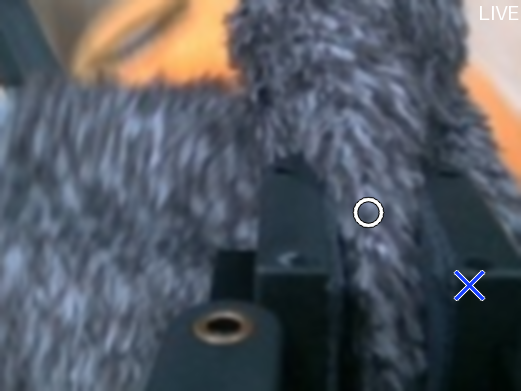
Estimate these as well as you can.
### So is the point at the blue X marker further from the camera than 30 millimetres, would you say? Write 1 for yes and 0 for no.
1

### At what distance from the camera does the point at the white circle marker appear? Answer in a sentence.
The camera sees the point at the white circle marker at a depth of 87 millimetres.

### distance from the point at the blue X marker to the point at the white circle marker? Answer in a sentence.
The segment joining the point at the blue X marker and the point at the white circle marker has a length of 19 millimetres.

